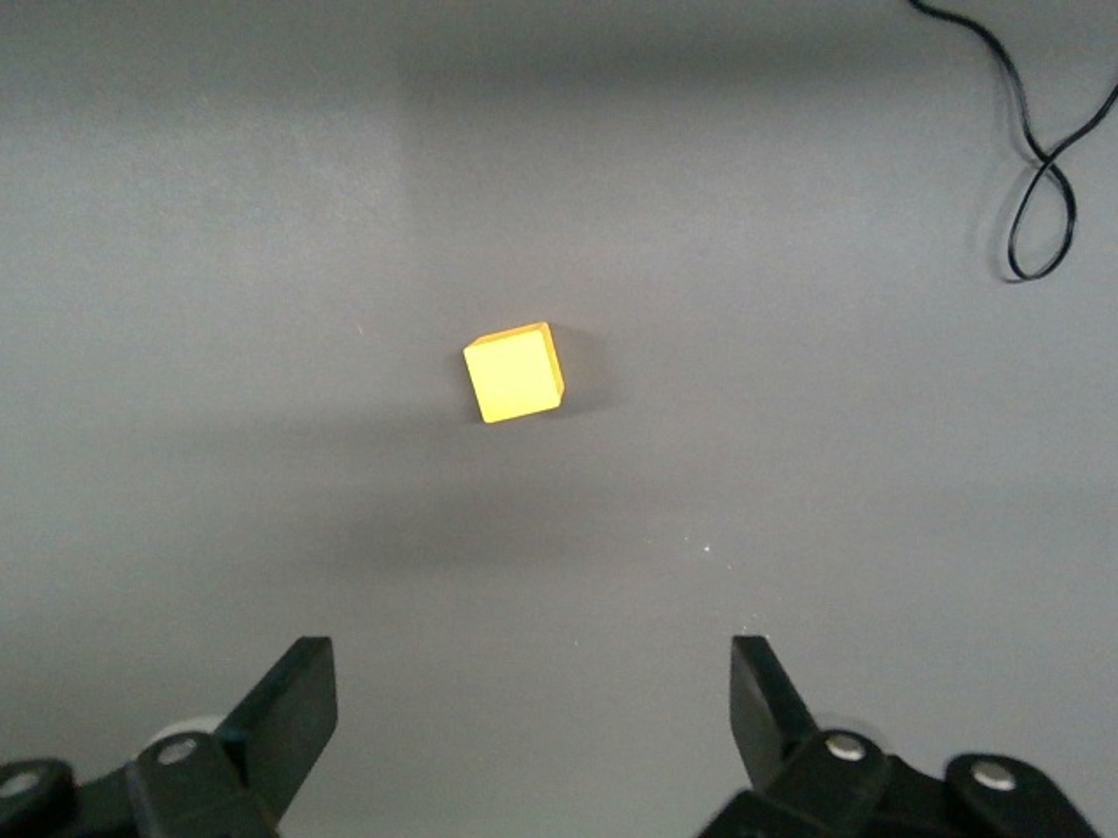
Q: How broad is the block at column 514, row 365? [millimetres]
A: It's about 54 millimetres across.
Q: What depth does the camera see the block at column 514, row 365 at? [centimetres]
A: Somewhere near 41.7 centimetres.
